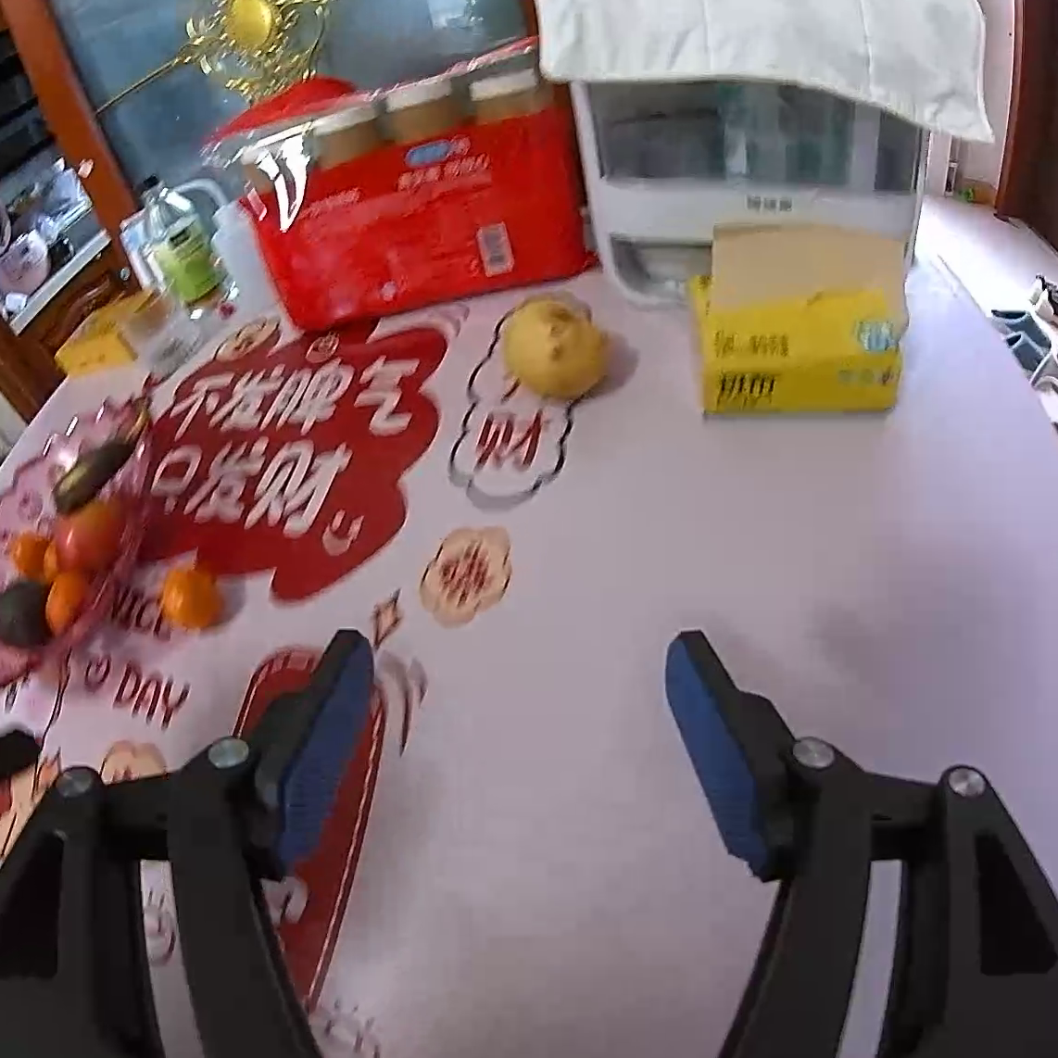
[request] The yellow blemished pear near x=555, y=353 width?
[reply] 71 mm
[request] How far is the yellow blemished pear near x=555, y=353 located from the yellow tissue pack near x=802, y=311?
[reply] 156 mm
